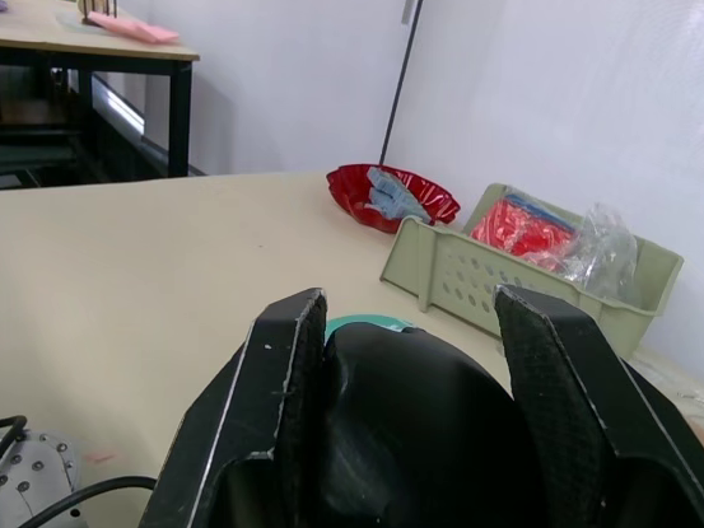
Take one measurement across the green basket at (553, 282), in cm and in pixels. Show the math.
Physical size ≈ 29.0 cm
Endpoints: (401, 224), (650, 320)
Size in pixels = √((650 − 401)² + (320 − 224)²) = 267 px
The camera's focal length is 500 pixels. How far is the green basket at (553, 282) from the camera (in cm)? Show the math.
Depth = focal length × physical size ÷ size in pixels = 500 × 29.0 ÷ 267 = 54.3 cm
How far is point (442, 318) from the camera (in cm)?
61.4
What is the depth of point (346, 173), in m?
0.875
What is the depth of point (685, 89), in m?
0.665
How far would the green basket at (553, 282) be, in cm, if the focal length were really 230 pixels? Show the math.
Depth = focal length × physical size ÷ size in pixels = 230 × 29.0 ÷ 267 = 25.0 cm
